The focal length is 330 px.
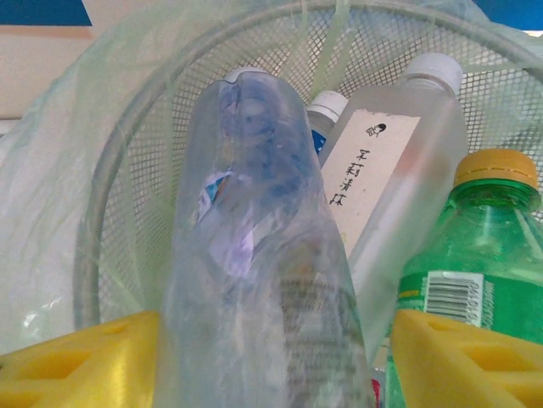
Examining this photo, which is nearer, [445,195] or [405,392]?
[405,392]

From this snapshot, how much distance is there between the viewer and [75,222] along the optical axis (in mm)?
102

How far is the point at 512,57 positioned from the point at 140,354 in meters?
0.221

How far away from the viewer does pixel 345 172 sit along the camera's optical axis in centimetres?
14.6

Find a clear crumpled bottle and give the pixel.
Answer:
(254, 255)

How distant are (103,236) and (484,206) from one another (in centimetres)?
13.9

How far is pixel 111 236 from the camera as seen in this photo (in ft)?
0.371

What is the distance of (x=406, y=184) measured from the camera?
135 mm

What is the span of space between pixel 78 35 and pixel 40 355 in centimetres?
34.6

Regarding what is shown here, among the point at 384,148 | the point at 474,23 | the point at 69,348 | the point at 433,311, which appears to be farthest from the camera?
the point at 474,23

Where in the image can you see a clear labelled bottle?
(386, 178)

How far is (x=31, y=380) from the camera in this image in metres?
0.061

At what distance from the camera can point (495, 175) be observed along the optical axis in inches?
5.23

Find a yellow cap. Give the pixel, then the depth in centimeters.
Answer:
(496, 167), 13.4 centimeters

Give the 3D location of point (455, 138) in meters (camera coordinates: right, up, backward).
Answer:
(0.085, 0.030, -0.154)

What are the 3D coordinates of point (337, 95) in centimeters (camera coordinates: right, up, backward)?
(4.2, 6.9, -21.2)

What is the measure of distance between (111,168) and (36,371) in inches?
2.64

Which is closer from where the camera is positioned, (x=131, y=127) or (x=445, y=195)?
(x=131, y=127)

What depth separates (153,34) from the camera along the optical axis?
0.419 feet

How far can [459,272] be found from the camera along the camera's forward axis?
10.9 cm
